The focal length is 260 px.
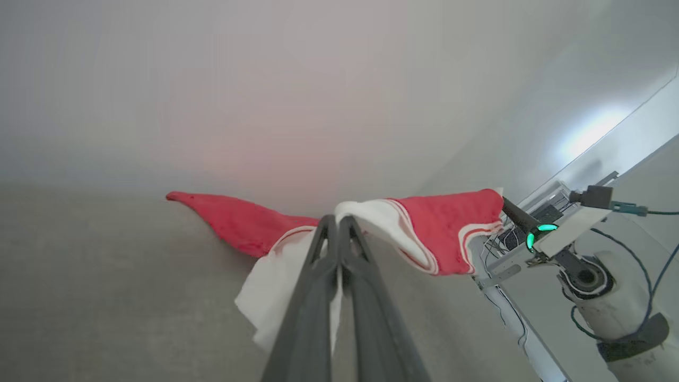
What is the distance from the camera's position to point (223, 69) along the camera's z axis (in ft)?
0.987

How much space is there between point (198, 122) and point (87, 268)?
0.194 meters

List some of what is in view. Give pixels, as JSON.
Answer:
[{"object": "red shirt", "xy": [445, 227]}]

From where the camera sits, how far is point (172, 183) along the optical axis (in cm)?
37.8

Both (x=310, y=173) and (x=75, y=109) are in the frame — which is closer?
(x=75, y=109)

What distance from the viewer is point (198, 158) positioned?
14.44 inches

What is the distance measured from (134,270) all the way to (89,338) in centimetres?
6.5

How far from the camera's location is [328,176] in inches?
19.32

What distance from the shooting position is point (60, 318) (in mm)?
186

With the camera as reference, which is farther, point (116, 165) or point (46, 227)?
point (116, 165)

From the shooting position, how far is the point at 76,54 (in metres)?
0.242

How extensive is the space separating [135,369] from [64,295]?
82mm

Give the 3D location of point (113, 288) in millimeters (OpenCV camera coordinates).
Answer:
(-195, 91, 221)

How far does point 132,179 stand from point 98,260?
0.511 ft

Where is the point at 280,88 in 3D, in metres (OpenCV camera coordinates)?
(-0.074, -0.124, 0.343)

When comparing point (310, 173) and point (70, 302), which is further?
point (310, 173)

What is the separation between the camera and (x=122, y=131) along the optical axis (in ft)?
1.003

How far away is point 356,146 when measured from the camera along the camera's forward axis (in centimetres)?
46.5
